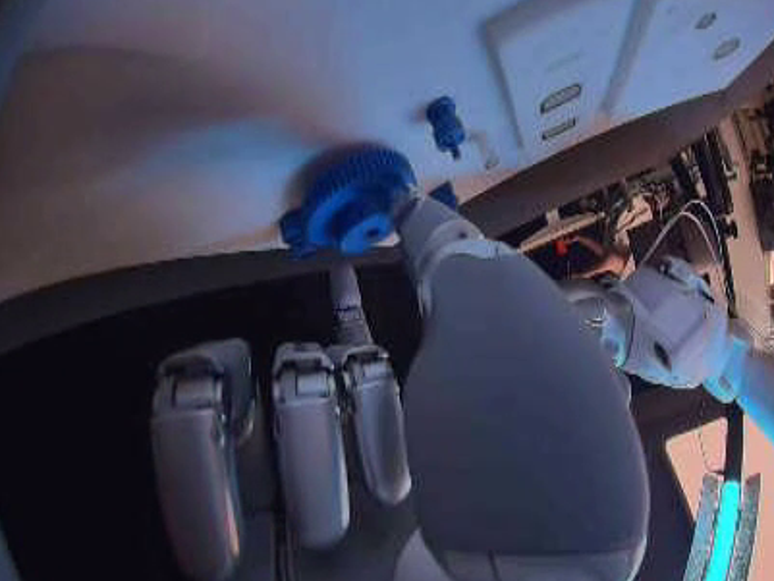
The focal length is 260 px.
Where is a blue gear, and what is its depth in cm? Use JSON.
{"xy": [361, 197], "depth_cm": 12.2}
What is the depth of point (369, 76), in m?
0.07
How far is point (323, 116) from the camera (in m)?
0.08
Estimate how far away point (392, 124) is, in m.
0.10
